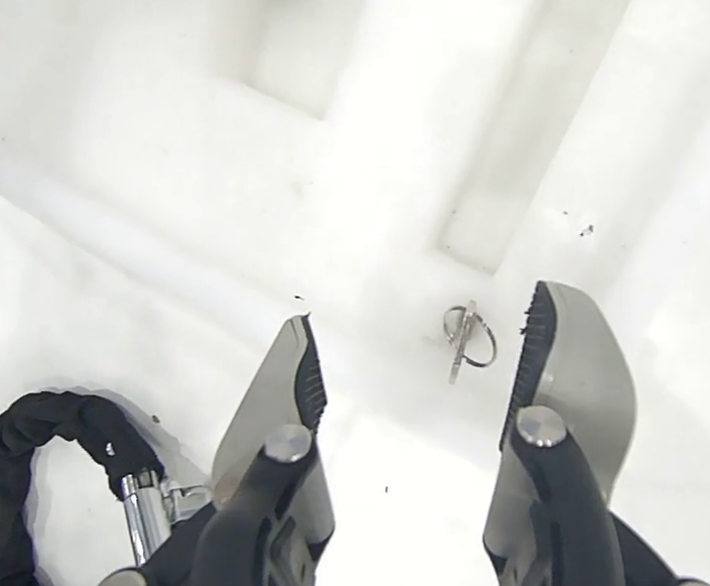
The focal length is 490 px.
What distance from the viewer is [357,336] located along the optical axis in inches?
6.41

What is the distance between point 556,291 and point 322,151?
9.0 cm

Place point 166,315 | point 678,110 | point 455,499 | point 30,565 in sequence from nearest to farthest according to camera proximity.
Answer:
point 678,110
point 455,499
point 166,315
point 30,565

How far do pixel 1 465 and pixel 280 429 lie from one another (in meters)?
0.301

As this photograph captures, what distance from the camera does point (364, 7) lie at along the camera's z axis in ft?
0.469

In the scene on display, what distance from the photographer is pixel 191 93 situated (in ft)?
0.565

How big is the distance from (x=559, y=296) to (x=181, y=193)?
0.137m

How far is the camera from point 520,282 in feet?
0.460

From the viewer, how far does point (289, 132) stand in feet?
0.530

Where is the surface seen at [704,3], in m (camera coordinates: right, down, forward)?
(0.084, -0.071, 0.105)

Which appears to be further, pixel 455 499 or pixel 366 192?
pixel 455 499

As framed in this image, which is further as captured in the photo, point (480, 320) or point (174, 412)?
point (174, 412)

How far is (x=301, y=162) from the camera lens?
16.2 centimetres

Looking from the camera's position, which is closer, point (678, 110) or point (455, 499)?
point (678, 110)

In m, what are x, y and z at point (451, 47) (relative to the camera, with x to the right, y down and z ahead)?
(0.026, -0.069, 0.135)

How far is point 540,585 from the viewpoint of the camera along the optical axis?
5.9 cm

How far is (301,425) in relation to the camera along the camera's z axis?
9.3 centimetres

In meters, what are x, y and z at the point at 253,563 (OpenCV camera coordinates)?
(-0.015, 0.038, 0.067)

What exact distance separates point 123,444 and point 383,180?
0.195 meters

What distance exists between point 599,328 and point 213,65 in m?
0.147

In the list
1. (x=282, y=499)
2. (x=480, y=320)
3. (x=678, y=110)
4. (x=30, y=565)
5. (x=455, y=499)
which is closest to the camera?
(x=282, y=499)

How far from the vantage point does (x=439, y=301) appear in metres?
0.152

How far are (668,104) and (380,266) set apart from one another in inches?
3.68
